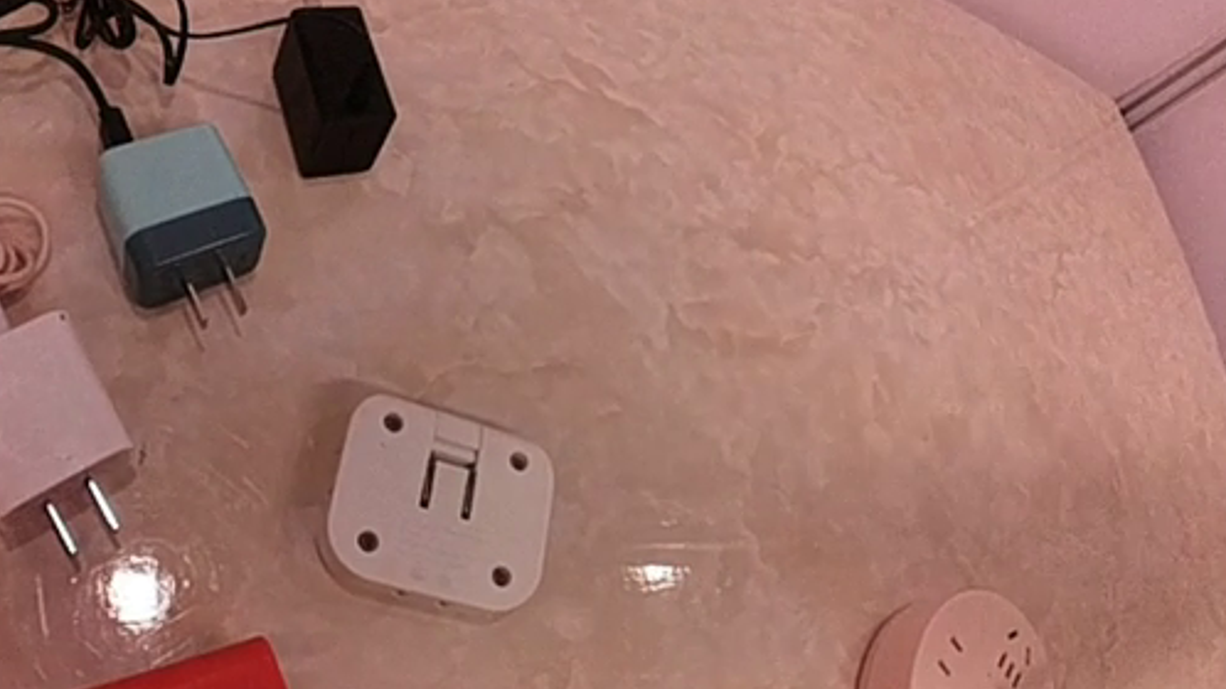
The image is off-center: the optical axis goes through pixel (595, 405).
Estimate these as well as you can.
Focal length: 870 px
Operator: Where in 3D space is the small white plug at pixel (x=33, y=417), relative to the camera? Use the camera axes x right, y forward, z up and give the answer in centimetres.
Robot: (-13.9, 18.4, -0.3)
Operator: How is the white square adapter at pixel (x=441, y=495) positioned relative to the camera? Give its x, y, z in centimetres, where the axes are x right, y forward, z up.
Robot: (-4.4, 24.5, -2.6)
